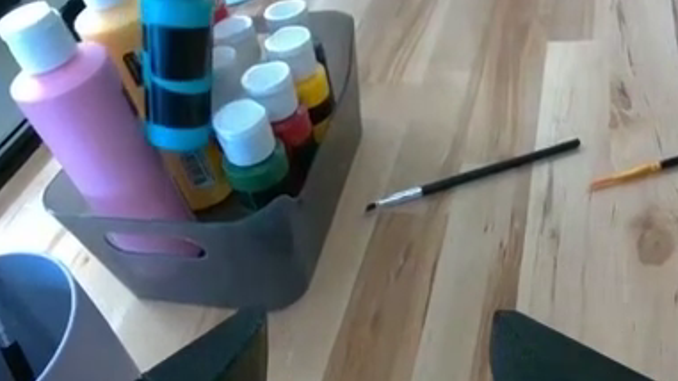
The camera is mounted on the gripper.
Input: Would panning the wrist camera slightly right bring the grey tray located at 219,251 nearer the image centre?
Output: No.
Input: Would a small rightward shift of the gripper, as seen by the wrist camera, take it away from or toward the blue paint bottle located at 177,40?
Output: Away from.
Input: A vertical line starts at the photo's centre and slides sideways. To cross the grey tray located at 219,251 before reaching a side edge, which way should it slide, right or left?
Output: Left.
